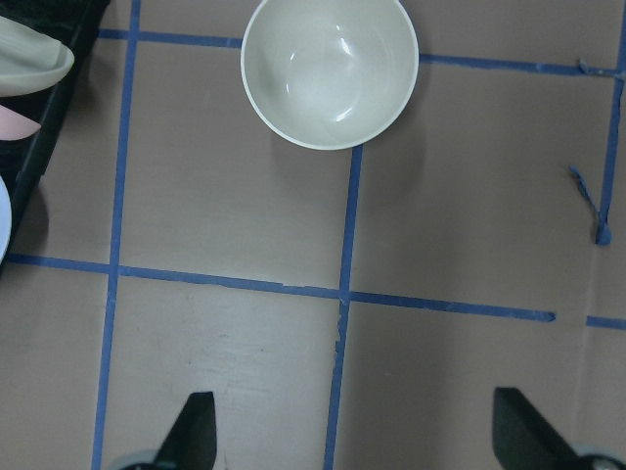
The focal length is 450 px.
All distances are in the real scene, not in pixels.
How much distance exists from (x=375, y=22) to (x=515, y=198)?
0.214 metres

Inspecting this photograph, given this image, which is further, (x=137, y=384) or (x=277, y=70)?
(x=137, y=384)

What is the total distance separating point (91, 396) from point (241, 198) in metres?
0.259

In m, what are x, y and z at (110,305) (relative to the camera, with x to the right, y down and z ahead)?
(-0.213, 0.071, 0.469)

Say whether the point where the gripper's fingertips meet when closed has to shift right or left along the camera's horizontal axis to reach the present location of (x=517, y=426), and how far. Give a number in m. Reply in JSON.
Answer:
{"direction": "right", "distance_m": 0.044}

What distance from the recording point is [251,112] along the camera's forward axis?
457 mm

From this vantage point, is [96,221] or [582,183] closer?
[582,183]

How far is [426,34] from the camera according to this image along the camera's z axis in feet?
1.461

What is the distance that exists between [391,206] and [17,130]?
34.6cm

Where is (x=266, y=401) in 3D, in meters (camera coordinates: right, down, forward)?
(-0.050, 0.168, 0.462)

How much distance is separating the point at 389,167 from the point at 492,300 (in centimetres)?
16.5

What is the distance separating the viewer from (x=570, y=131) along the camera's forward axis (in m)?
0.439

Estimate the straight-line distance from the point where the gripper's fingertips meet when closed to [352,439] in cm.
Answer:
33.3

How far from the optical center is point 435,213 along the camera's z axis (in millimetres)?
448

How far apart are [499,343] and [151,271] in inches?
14.05

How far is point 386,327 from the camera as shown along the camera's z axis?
0.454 metres

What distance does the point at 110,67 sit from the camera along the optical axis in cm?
46.3

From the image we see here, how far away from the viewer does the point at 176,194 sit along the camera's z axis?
18.23 inches

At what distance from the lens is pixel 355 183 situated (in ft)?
1.485

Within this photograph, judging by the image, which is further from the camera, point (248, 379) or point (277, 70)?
point (248, 379)

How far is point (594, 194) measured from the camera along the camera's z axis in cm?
43.9

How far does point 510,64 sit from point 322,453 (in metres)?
0.429

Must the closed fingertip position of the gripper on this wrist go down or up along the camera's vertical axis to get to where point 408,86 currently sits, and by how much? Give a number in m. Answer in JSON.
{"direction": "up", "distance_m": 0.182}

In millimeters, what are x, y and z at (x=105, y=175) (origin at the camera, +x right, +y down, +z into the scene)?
(-216, -63, 466)

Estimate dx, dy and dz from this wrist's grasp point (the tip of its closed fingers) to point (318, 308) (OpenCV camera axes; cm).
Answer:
(-1.0, 1.5, 29.7)
